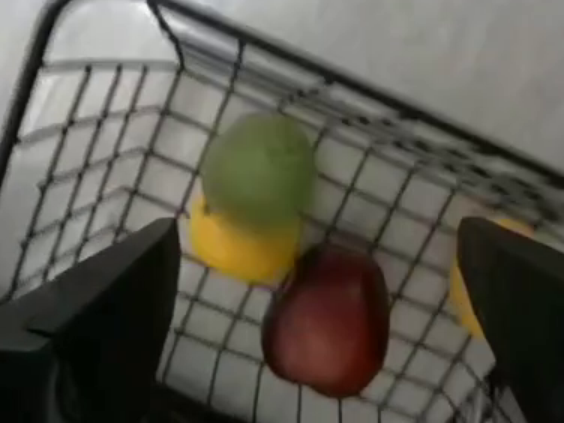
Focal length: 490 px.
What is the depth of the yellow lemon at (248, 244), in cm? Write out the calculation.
Real span ≈ 5.0 cm
Opposite edges: (190, 231), (295, 255)
Span in the image = √((295 - 190)² + (255 - 231)²) = 108 px
Depth = focal length × real span / span in the image = 490 × 5.0 / 108 = 22.7 cm
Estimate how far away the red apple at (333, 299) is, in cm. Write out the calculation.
Real span ≈ 6.9 cm
Opposite edges: (312, 387), (346, 249)
Span in the image = √((346 - 312)² + (387 - 249)²) = 142 px
Depth = focal length × real span / span in the image = 490 × 6.9 / 142 = 23.8 cm
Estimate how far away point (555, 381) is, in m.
0.075
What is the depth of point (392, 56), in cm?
26.5
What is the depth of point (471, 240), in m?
0.100
